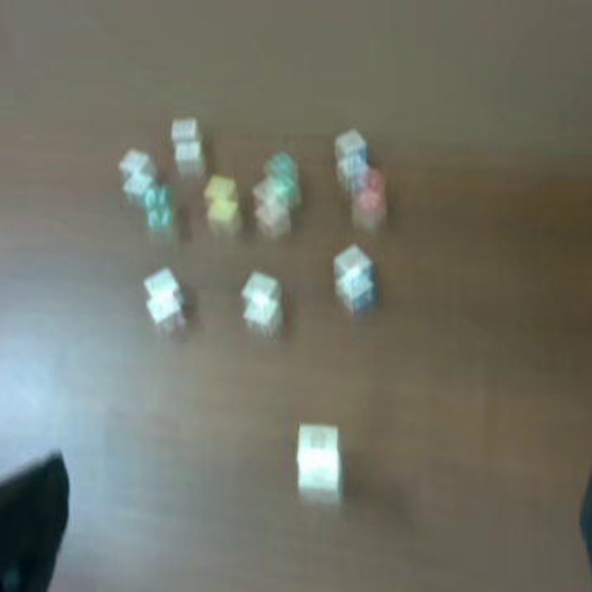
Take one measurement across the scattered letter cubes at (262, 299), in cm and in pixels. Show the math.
Physical span ≈ 6.5 cm
Edge pixels: (262, 273), (262, 333)
Span in the image = 333 - 273 = 60 px
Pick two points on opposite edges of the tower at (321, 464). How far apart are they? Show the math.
Physical span ≈ 3.5 cm
Edge pixels: (296, 464), (341, 464)
Span in the image = 341 - 296 = 45 px
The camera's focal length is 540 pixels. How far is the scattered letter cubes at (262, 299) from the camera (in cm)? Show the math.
Depth = focal length * physical span / span in the image = 540 * 6.5 / 60 = 58.5 cm
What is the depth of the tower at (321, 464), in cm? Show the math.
Depth = focal length * physical span / span in the image = 540 * 3.5 / 45 = 42.0 cm
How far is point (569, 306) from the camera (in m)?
0.568
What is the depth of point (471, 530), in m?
0.466
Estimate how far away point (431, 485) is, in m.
0.486
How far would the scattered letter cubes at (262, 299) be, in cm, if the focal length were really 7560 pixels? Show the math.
Depth = focal length * physical span / span in the image = 7560 * 6.5 / 60 = 819.0 cm
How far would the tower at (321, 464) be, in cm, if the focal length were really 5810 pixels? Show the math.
Depth = focal length * physical span / span in the image = 5810 * 3.5 / 45 = 451.9 cm
